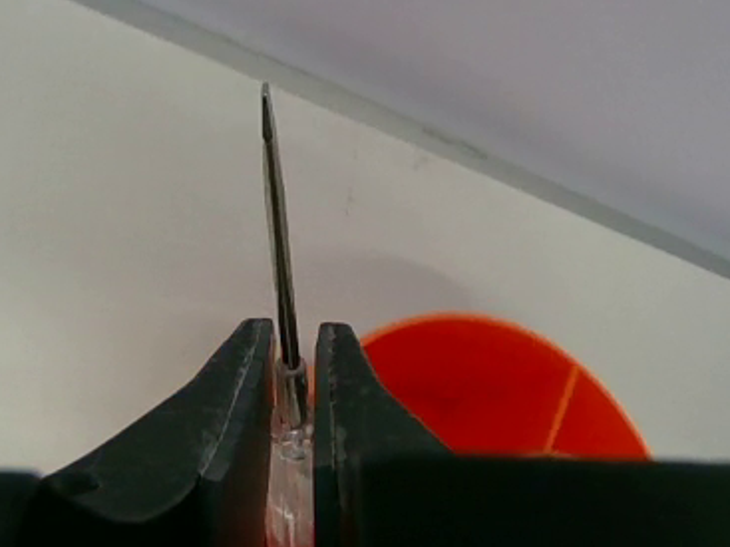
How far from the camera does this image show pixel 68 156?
0.280 meters

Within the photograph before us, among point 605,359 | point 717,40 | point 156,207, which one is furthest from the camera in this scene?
point 605,359

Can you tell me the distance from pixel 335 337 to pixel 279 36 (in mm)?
245

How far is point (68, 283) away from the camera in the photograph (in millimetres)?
266

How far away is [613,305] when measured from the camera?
412mm

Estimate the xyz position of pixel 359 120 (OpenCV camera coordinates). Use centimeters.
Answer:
(-0.3, -7.5, 38.0)

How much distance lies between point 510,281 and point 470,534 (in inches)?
13.82

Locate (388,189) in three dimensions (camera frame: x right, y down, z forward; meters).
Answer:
(0.011, -0.038, 0.356)

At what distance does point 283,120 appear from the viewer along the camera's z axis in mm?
337

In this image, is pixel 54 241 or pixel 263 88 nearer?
pixel 54 241

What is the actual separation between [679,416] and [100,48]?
33.1 cm

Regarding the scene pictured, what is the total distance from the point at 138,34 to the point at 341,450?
0.887ft

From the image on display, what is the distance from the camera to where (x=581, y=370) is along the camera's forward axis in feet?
0.811

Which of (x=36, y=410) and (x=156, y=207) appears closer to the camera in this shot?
(x=36, y=410)

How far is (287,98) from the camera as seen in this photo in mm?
342

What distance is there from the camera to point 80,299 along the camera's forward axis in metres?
0.267

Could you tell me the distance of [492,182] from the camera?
0.392 meters
